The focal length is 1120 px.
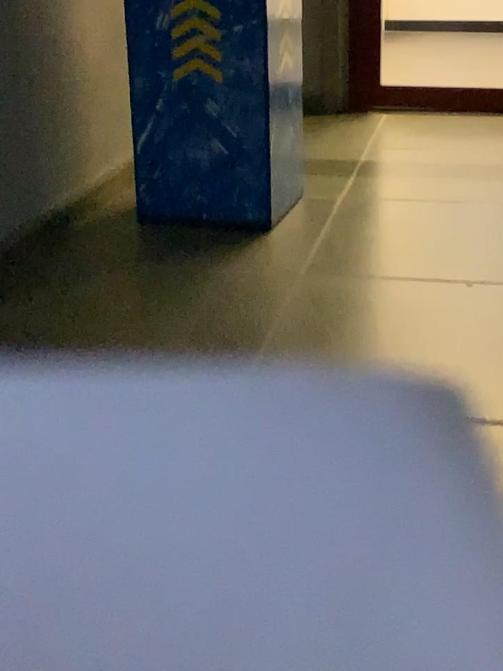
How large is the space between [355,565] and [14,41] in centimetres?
154

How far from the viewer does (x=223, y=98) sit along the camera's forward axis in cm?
273

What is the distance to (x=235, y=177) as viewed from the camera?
2.80m

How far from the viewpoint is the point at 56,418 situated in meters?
1.87

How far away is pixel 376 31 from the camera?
4215 millimetres

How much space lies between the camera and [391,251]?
8.76ft

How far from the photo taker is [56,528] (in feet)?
5.49

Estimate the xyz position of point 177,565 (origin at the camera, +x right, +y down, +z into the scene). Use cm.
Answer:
(-10, 32, 160)

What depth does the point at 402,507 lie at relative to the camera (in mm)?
1643

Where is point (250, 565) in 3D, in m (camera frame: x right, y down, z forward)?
(0.00, 0.31, 1.59)

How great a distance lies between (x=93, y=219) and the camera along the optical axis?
2.95 m

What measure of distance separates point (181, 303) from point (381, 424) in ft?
2.30

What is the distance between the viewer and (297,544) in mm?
1607

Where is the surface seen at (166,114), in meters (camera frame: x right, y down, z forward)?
(-0.21, -0.55, 2.78)
